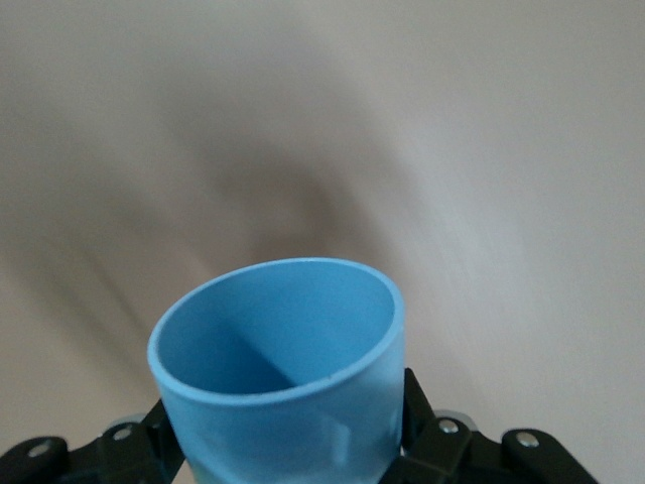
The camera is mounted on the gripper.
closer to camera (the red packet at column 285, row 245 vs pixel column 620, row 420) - Not in view.
the cup at column 283, row 374 depth - 167 millimeters.
